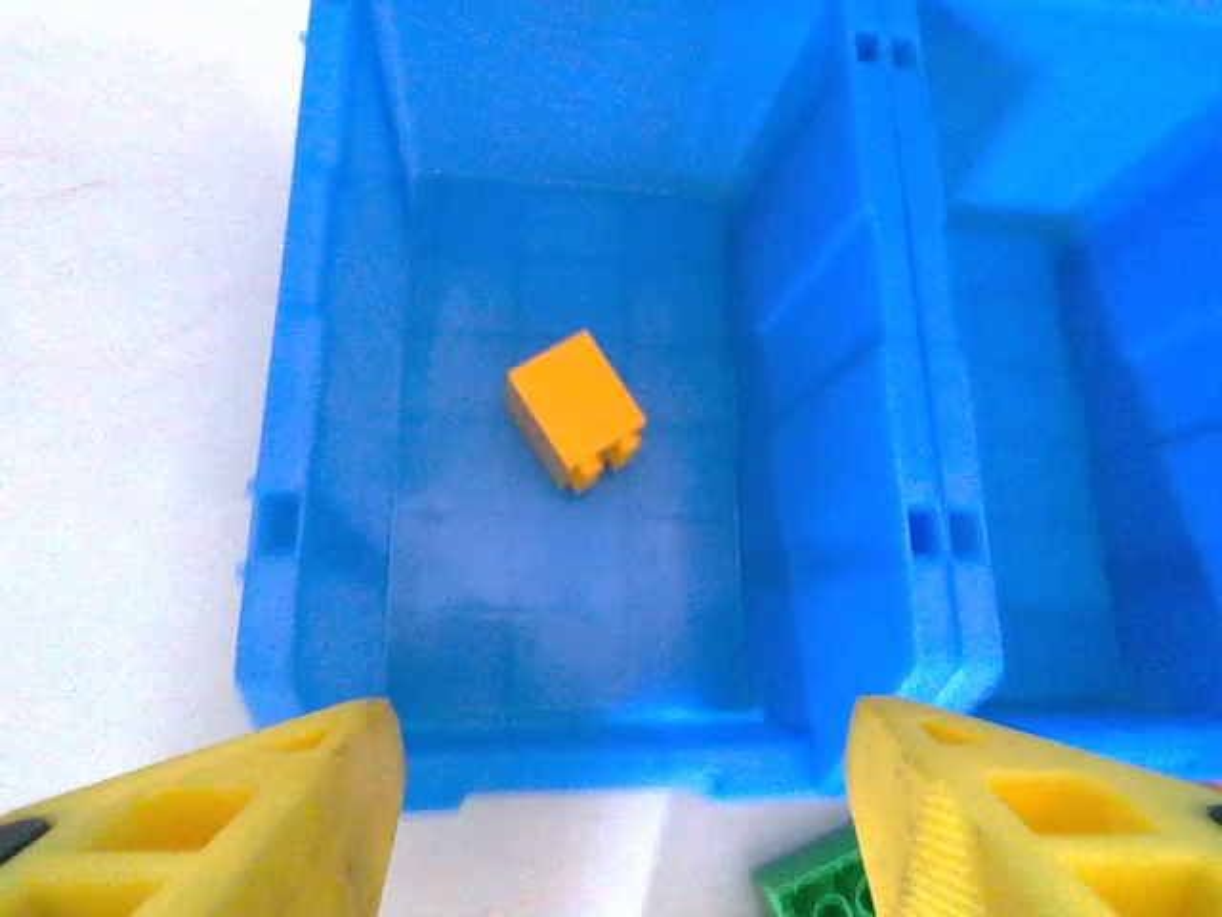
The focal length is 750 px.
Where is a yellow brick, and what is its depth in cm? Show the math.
Location: (575, 409)
Opposite edges: (531, 441), (622, 381)
Apparent size = √((622 − 531)² + (441 − 381)²) = 109 px
Real size ≈ 3.7 cm
Distance from the camera = focal length × real size / apparent size = 750 × 3.7 / 109 = 25.5 cm
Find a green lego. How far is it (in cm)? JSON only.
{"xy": [816, 879], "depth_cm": 23.8}
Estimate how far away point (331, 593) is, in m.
0.180
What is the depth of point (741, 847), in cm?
25.5
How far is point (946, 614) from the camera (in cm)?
16.9
